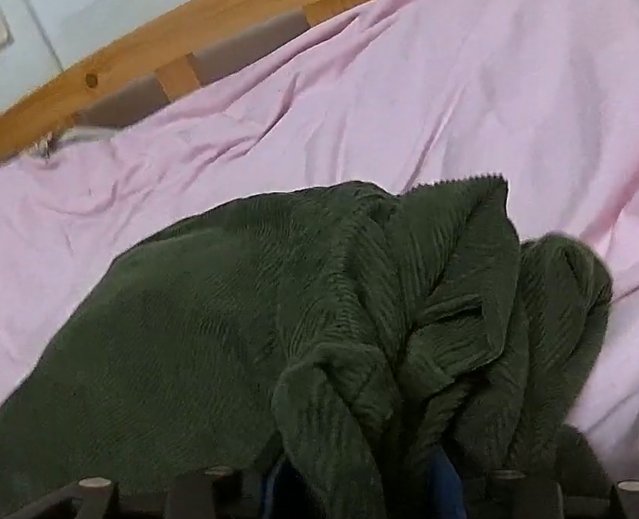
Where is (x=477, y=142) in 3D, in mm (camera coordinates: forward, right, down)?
(329, 93, -71)

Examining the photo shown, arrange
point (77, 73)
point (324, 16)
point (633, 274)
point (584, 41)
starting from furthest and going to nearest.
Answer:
1. point (77, 73)
2. point (324, 16)
3. point (584, 41)
4. point (633, 274)

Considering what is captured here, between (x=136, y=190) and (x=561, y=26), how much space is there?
1.484ft

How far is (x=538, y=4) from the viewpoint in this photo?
1.103 feet

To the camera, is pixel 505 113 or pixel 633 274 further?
pixel 505 113

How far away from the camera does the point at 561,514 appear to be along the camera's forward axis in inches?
2.87

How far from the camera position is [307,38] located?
0.571 metres

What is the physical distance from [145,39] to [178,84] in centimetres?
7.0

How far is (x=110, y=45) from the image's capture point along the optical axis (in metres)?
0.632

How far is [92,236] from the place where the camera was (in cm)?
59.2

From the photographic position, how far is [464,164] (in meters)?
0.329

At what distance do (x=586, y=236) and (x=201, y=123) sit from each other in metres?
0.441

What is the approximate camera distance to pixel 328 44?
54.5 centimetres

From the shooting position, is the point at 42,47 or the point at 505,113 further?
the point at 42,47

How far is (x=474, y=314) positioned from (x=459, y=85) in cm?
26.4

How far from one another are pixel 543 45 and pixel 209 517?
33.3 centimetres

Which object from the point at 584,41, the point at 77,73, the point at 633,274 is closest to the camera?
the point at 633,274

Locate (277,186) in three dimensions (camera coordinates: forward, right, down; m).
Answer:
(0.456, -0.034, -0.058)

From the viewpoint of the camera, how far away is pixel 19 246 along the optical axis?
621 millimetres

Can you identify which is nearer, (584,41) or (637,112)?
(637,112)

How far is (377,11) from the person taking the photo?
517 mm

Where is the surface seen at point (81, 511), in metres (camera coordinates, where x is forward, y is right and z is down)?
(0.075, -0.037, 0.037)

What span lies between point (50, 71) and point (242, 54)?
326 mm
